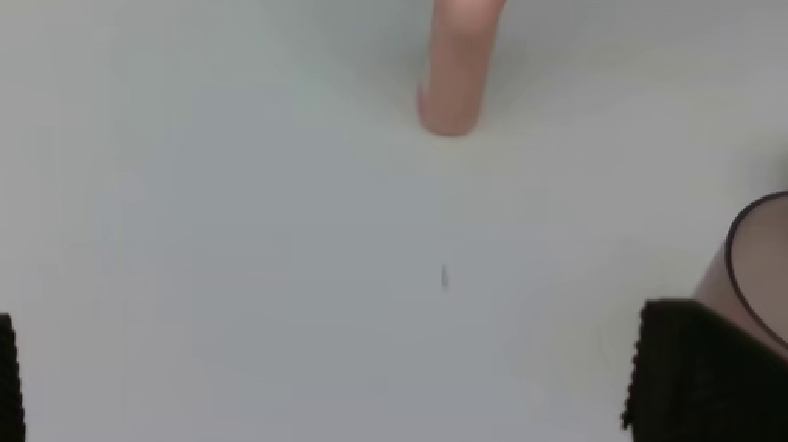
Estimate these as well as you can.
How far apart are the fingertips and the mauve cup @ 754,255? About 251 mm straight-line.
